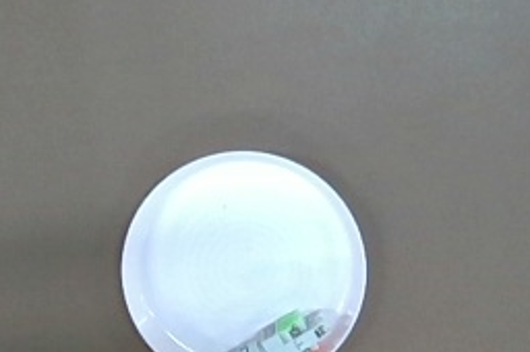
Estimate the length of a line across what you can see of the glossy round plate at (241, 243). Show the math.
Real size ~ 18.4 cm
Edges: (123, 271), (365, 271)
Size in pixels = 365 - 123 = 242 px
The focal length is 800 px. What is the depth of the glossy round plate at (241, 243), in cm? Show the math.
Distance = focal length * real size / size in pixels = 800 * 18.4 / 242 = 60.8 cm
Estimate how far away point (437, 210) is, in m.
0.612
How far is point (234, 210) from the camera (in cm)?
61.2
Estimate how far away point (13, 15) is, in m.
0.595
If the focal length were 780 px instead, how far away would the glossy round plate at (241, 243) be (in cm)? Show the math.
Distance = focal length * real size / size in pixels = 780 * 18.4 / 242 = 59.3 cm
